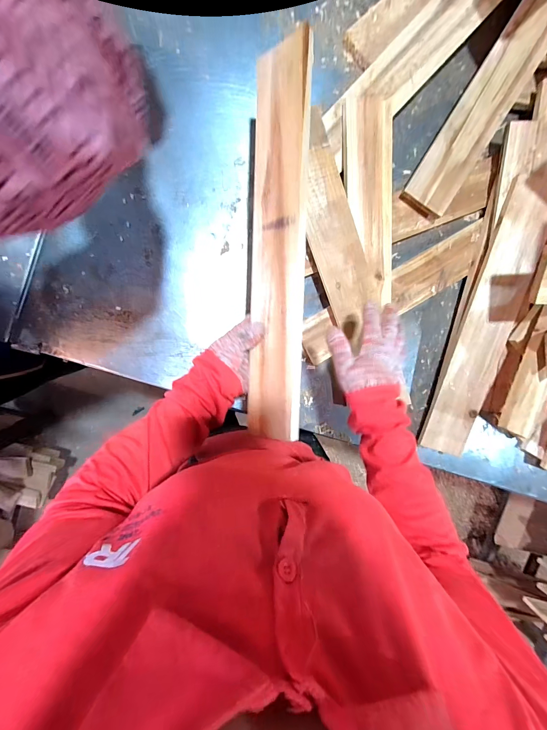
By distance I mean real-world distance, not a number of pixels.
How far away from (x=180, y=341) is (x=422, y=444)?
0.48 m

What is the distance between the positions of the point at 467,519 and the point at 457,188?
1561mm

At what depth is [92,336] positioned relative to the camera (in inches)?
19.80

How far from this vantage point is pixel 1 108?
5.99 inches

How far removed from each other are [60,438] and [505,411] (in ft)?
4.51

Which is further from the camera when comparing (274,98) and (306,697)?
(274,98)

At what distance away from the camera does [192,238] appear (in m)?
0.51

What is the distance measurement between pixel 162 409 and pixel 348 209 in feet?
1.35

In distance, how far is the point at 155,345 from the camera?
52.2 centimetres

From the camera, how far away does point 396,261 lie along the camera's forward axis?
1.873 feet

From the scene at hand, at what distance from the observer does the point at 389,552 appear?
8.30 inches

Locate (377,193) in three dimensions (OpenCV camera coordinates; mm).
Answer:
(169, -280, 506)

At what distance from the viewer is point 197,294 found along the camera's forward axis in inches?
20.65

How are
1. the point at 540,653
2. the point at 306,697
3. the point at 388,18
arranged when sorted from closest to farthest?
1. the point at 306,697
2. the point at 388,18
3. the point at 540,653

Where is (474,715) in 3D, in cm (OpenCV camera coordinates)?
(10.0, 17.4, 15.4)

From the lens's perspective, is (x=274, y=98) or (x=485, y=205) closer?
(x=274, y=98)

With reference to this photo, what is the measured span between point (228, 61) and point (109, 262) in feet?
1.20

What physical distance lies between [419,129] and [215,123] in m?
0.36

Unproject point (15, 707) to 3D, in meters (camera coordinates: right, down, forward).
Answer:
(-0.109, 0.145, 0.131)

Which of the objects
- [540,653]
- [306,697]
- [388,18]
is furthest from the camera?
[540,653]

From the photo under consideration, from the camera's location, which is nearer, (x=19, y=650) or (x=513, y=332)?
(x=19, y=650)

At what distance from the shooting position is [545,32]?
1.634ft

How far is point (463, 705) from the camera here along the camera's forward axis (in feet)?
0.51
